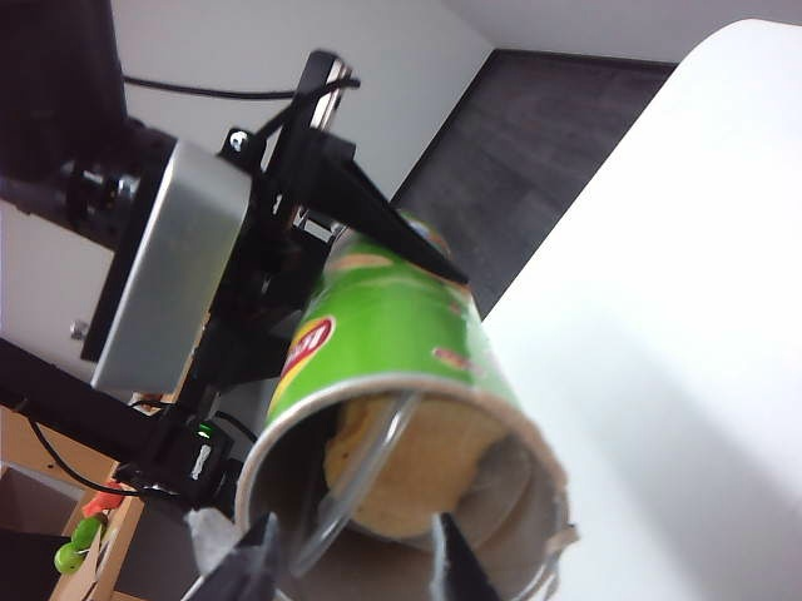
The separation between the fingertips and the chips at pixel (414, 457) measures 5.1cm.
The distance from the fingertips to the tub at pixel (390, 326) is 6.2cm.
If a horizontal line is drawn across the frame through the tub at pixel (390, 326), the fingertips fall below it.
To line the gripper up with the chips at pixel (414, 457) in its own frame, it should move 1.0cm to the right and 2.9cm down.
